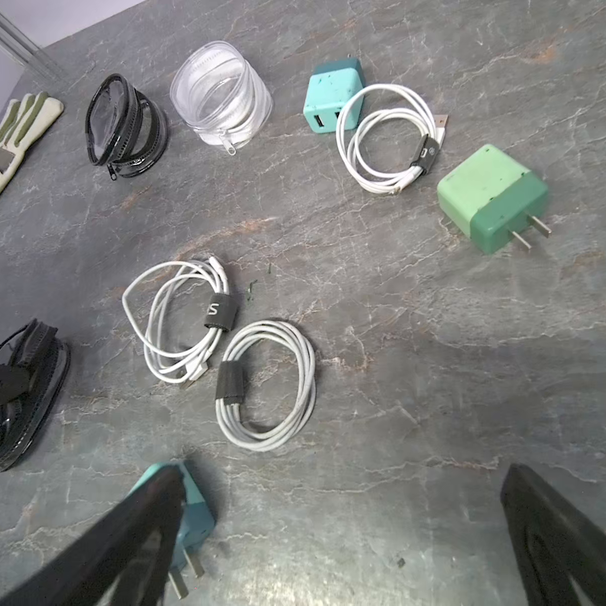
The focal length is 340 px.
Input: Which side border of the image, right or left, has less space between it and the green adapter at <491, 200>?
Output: right
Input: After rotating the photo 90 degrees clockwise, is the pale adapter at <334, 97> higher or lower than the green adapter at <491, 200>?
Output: higher
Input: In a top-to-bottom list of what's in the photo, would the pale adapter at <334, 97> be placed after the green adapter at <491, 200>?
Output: no
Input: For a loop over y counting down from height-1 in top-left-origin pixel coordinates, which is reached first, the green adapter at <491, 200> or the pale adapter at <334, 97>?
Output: the green adapter
